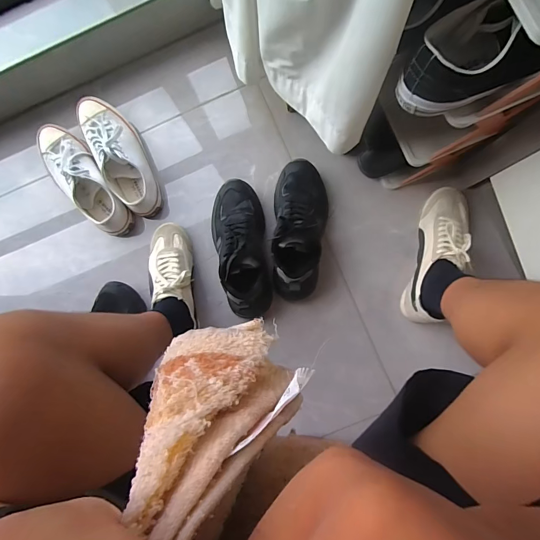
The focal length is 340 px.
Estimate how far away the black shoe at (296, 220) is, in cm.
73.7
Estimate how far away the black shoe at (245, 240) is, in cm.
73.9
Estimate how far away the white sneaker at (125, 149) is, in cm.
79.2
